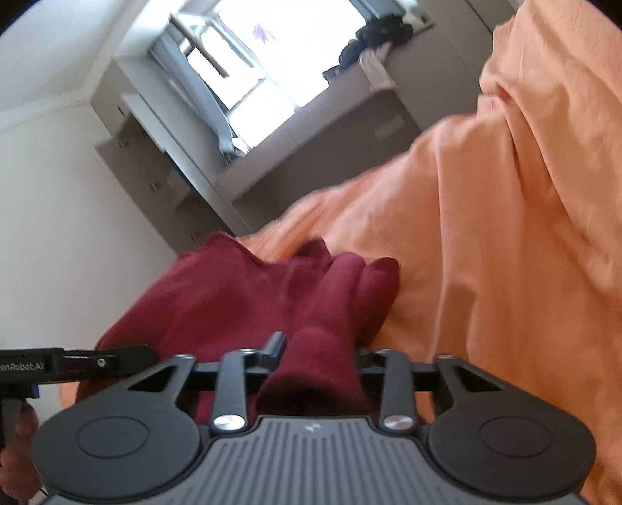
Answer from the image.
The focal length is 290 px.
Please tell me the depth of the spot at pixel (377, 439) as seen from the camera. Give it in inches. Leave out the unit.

2.2

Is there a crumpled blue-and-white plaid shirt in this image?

No.

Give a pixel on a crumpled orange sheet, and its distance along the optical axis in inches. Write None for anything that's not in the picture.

(505, 252), 6.2 inches

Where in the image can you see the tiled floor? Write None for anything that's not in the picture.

None

